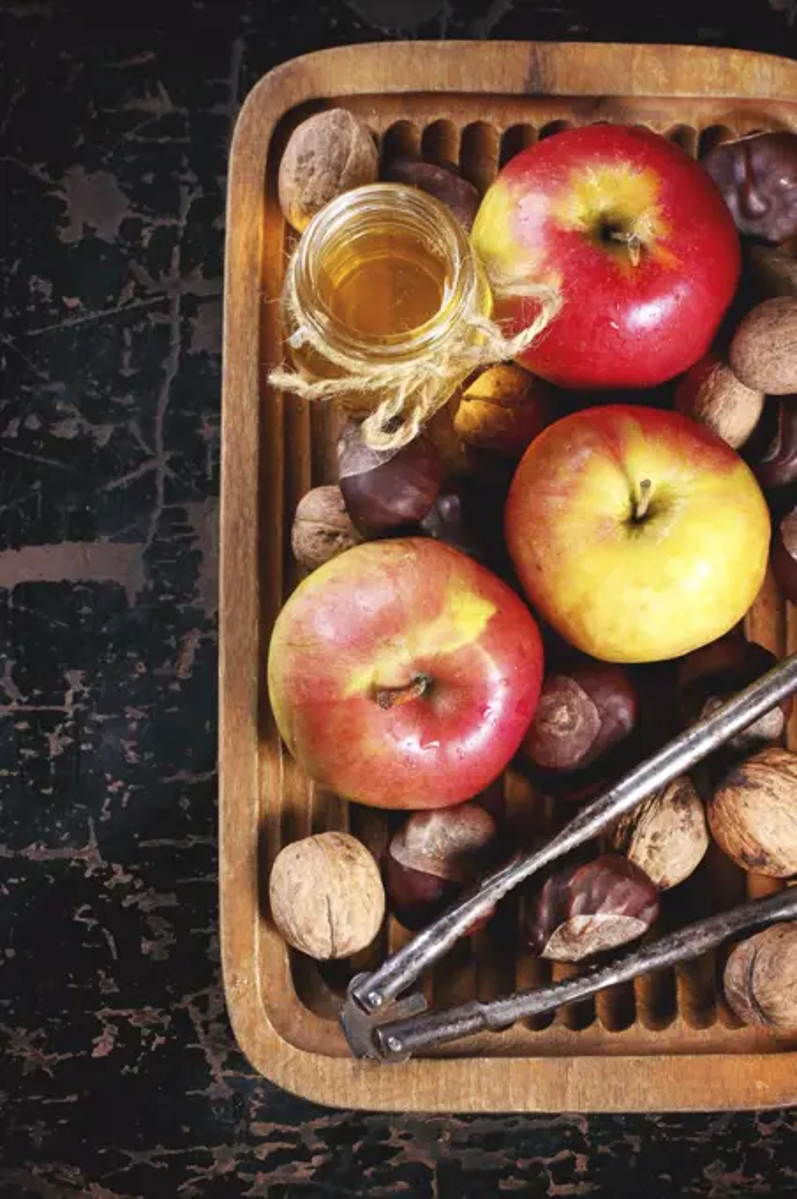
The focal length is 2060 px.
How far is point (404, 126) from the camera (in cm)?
61.2
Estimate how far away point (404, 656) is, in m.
0.554
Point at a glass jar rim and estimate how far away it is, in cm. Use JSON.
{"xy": [399, 212], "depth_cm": 55.8}
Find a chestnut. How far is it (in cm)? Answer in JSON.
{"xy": [591, 908], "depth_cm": 56.5}
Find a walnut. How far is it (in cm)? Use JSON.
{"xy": [327, 896], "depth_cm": 56.8}
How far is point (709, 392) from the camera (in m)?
0.587
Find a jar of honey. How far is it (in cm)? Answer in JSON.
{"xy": [383, 295], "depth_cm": 57.0}
